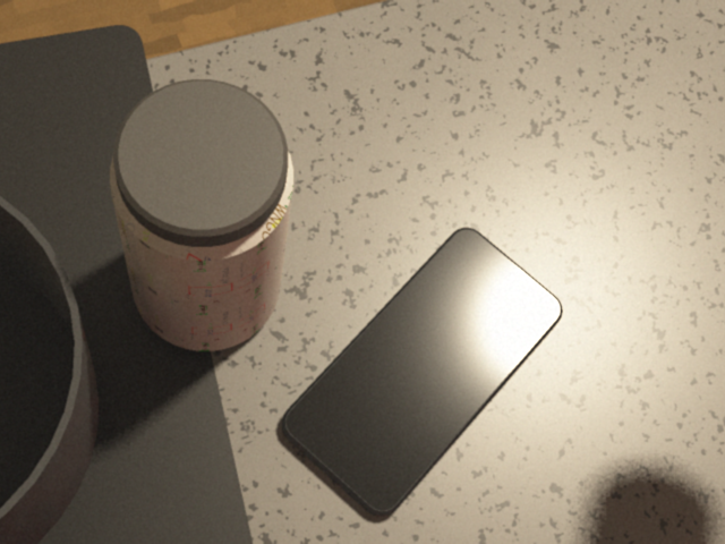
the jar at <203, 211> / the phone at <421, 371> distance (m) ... 0.17
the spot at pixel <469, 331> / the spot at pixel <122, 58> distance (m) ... 0.23
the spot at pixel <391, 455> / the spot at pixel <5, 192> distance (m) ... 0.23
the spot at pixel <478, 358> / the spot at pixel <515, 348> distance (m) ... 0.02
